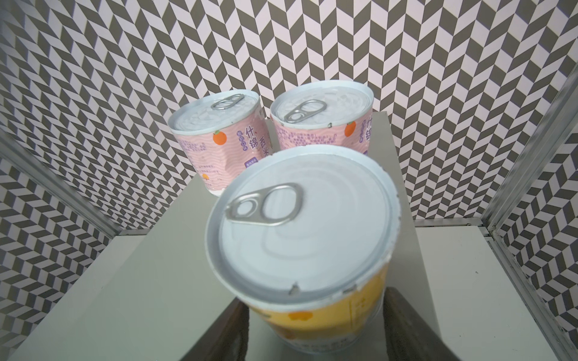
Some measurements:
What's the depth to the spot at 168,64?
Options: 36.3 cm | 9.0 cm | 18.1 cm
36.3 cm
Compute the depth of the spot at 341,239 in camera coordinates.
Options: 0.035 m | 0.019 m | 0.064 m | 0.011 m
0.064 m
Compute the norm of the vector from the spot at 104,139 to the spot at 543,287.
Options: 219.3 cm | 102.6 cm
102.6 cm
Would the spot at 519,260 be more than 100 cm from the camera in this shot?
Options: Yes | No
No
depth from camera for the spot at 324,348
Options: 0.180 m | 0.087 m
0.087 m
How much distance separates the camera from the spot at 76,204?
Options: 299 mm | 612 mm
612 mm
